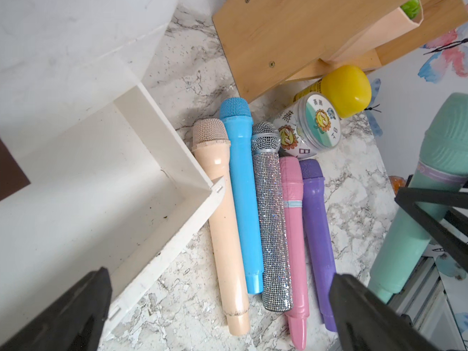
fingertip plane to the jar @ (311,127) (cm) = 23
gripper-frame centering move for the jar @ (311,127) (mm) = 122 right, 31 down
